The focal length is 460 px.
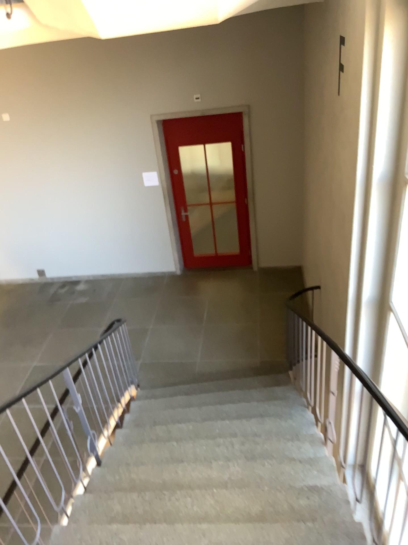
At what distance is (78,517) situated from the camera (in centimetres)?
252

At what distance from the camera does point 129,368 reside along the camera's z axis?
4.39 m

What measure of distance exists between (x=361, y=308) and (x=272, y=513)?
1516mm

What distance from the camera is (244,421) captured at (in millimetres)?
3643

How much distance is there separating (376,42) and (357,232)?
1155 millimetres

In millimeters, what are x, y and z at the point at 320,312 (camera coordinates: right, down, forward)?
(1081, 425, 4188)

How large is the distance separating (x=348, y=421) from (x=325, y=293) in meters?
1.08

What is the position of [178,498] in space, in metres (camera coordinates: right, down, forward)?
(-0.14, 1.35, 2.66)

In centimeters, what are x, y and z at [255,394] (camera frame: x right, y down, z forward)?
(48, 117, 422)

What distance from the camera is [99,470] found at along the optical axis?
304 centimetres

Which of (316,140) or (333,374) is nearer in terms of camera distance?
(333,374)

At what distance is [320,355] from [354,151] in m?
1.71

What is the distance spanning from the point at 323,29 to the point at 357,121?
5.58 ft

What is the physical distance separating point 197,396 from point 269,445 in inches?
48.8

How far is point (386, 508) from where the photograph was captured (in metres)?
3.03

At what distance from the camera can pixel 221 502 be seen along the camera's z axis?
8.47 feet

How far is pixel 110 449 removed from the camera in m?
3.35

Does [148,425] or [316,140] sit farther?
[316,140]

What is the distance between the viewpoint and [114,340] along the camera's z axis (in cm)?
424

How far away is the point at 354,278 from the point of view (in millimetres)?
3229
